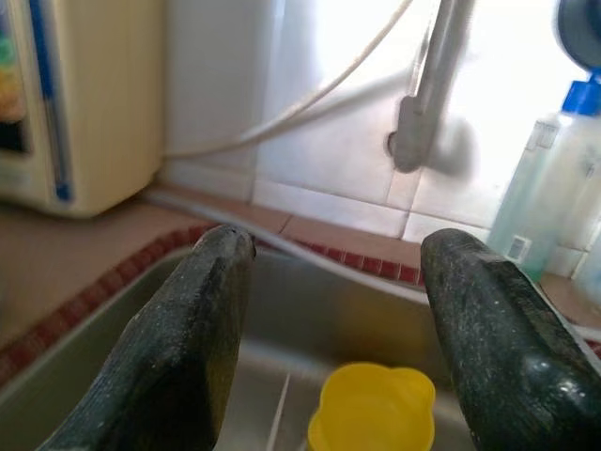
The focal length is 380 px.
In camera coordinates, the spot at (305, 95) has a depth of 42 cm.
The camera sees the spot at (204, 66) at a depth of 43 cm.
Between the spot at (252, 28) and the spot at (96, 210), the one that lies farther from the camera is the spot at (252, 28).
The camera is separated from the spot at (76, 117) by 30 cm.
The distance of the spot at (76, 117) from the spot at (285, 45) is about 22 cm.
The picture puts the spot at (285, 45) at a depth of 40 cm.
